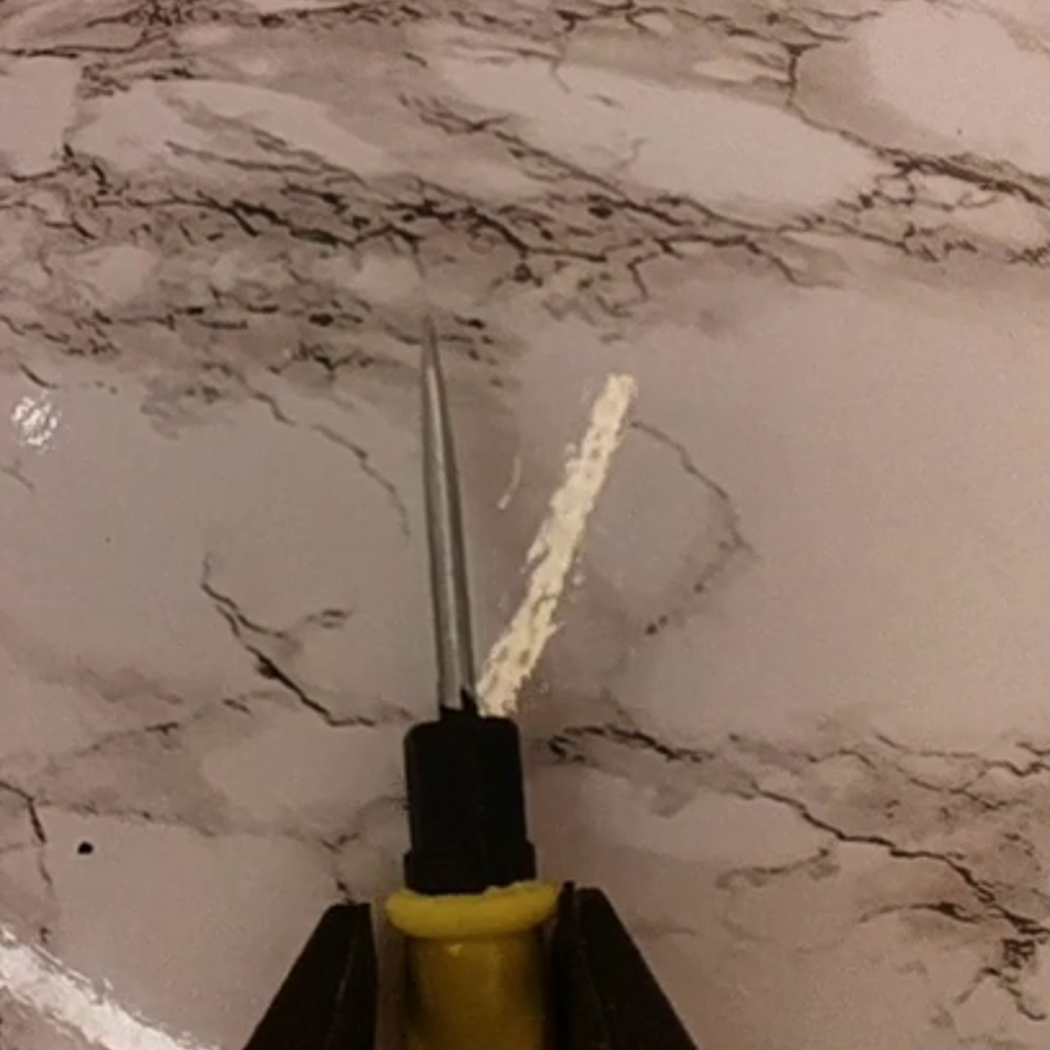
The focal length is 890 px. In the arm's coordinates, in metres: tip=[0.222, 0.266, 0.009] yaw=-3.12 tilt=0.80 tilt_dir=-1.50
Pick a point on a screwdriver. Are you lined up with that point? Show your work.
Screwdriver: at (472, 912)
Spot straight below the gripper: (462, 932)
Offset right in the picture ~ 0.001 m
Offset up in the picture ~ 0.004 m
Picture right, in the arm's axes = (cos(yaw), sin(yaw)) = (cos(-3.12), sin(-3.12)) = (-1.000, -0.022)
Picture up, in the arm's axes = (-sin(yaw), cos(yaw)) = (0.022, -1.000)
Move = offset right * picture right + offset up * picture up = 0.001 * (-1.000, -0.022) + 0.004 * (0.022, -1.000) = (-0.001, -0.004) m
Goal = tip + move = (0.222, 0.266) + (-0.001, -0.004) = (0.221, 0.262) m
Distance to move = sqrt((-0.001)**2 + (-0.004)**2) = 0.004 m
Lined up (within 0.02 m)? 0.004 < 0.02, so yes
